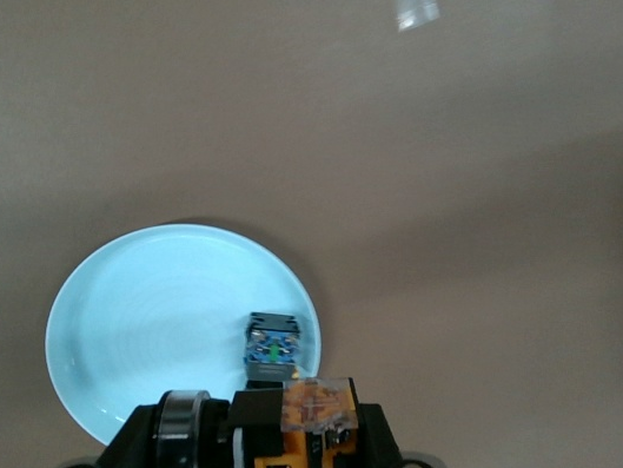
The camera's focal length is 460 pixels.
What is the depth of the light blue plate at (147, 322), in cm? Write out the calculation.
Real size: about 17.7 cm
Edge pixels: (48, 361), (296, 280)
Apparent size = sqrt((296 - 48)^2 + (361 - 280)^2) = 261 px
Depth = focal length * real size / apparent size = 460 * 17.7 / 261 = 31.2 cm
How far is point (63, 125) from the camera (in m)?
0.284
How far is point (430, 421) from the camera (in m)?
0.377
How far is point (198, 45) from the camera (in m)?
0.280
